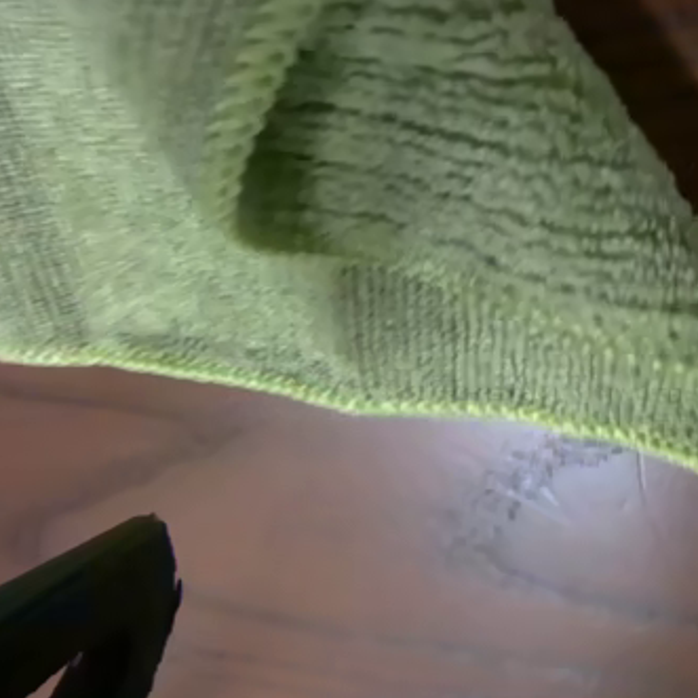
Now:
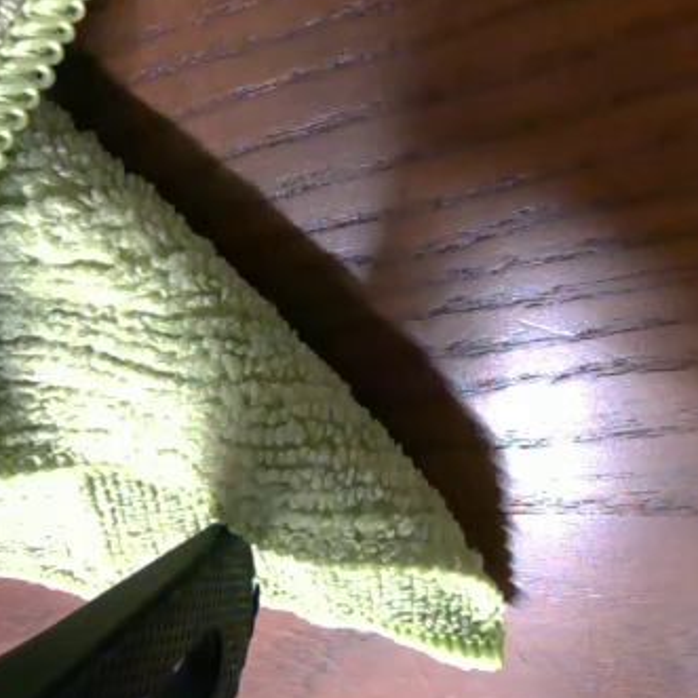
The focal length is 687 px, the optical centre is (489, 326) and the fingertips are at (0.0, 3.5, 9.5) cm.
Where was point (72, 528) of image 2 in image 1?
[310, 324]
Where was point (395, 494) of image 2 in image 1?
out of view
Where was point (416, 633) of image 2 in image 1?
[679, 448]
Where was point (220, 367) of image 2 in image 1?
[552, 142]
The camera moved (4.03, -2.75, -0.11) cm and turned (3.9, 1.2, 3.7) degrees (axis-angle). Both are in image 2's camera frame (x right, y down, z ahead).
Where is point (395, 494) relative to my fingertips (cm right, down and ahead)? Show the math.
Same point in image 1: out of view, so can't triangulate
Estimated depth ≈ 9.4 cm
Right of the camera = (x - centre x) · depth / focal length = (395 - 489) · 9.4 / 687 = -1.3 cm
Down from the camera = (y - centre y) · depth / focal length = (494 - 326) · 9.4 / 687 = 2.3 cm
Offset = (right, down, depth) - fingertips = (-1.3, 2.3, 9.4) - (0.0, 3.5, 9.5) = (-1.3, -1.2, -0.1) cm
Would closing now pinch that exact spot? maybe
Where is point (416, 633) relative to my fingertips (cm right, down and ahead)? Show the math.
Same point in image 1: (679, 448)
Lens distortion: small
Corrected for the turn = (679, 448) rotated by (-3.9, -1.2, -3.7) degrees = (675, 484)
Shift in x = 675 - 416 = 259 px
Pixels from centre = 675 - 489 = 186 px
Depth = (focal length · move right - pixels from centre · move ahead) / shift = (687 · 4.03 - 186 · (-0.11)) / 259 = (2768.61 - (-20.46)) / 259 = 2789.07 / 259 = 10.8 cm
Right of the camera = (x - centre x) · depth / focal length = (416 - 489) · 10.8 / 687 = -1.1 cm
Down from the camera = (y - centre y) · depth / focal length = (633 - 326) · 10.8 / 687 = 4.8 cm
Offset = (right, down, depth) - fingertips = (-1.1, 4.8, 10.8) - (0.0, 3.5, 9.5) = (-1.1, 1.3, 1.3) cm
Would closing now pinch that exact spot? no
